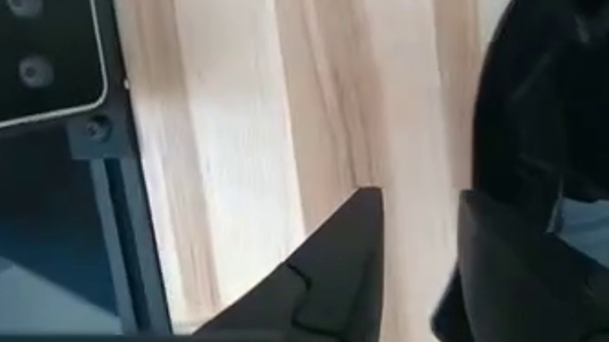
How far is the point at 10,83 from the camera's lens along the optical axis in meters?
0.156

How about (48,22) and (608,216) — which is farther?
(48,22)

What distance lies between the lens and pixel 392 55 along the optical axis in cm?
15.0

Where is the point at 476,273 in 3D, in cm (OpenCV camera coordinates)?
(2.7, 1.6, 9.3)

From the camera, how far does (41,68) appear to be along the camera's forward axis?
16.3cm

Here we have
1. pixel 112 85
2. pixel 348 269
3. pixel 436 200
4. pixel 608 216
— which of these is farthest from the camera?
pixel 112 85

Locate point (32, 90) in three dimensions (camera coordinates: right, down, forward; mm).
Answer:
(-70, -21, 161)

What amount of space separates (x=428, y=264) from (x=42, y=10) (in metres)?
0.124

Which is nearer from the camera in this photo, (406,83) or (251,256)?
(406,83)

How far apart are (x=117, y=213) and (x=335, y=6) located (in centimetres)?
10.4

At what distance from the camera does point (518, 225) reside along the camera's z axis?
8.8 cm

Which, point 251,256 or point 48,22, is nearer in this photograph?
point 48,22

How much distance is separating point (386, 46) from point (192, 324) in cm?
11.3

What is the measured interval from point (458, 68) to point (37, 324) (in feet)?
0.623

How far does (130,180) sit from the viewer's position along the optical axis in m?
0.200

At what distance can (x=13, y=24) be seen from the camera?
0.512 ft

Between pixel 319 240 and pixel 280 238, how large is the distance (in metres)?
0.097

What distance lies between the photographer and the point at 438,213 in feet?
0.513

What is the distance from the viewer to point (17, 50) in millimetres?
157

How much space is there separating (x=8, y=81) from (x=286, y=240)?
85mm

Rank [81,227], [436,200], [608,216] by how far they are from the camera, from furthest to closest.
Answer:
[81,227] → [436,200] → [608,216]

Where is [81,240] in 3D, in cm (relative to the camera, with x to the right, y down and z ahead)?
(-7.7, 2.4, 21.9)

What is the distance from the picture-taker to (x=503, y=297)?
0.266 feet
